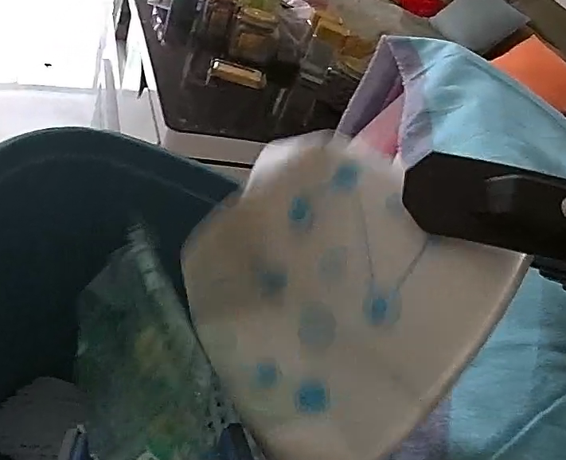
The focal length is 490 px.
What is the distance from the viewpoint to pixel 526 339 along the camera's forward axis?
0.511 feet

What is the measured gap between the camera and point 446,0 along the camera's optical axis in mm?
2180

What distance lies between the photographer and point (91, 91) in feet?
4.605

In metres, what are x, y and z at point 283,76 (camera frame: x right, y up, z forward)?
(0.012, 0.316, 0.981)

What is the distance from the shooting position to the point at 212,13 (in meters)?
0.942

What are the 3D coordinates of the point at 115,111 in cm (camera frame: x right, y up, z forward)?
(-47.6, 36.2, 136.4)

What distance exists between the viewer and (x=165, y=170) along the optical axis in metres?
0.208

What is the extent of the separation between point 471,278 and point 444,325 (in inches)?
0.58

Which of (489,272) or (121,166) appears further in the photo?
(121,166)

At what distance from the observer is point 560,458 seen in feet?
0.396

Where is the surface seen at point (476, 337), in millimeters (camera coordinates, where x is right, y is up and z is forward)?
(51, -25, 117)

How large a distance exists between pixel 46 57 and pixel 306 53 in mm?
1024

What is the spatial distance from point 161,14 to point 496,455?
1.205 meters

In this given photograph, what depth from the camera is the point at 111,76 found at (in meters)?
1.502

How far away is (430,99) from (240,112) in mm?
565

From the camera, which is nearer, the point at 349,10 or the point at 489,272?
the point at 489,272

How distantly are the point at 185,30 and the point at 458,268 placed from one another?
1.069m

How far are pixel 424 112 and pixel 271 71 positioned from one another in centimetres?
72.0

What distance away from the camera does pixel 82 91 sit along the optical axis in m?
1.385

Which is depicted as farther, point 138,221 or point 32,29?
point 32,29

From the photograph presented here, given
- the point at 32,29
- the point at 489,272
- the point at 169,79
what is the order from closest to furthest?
the point at 489,272 → the point at 169,79 → the point at 32,29

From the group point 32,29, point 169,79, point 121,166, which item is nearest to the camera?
point 121,166

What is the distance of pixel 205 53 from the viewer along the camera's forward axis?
98.0cm
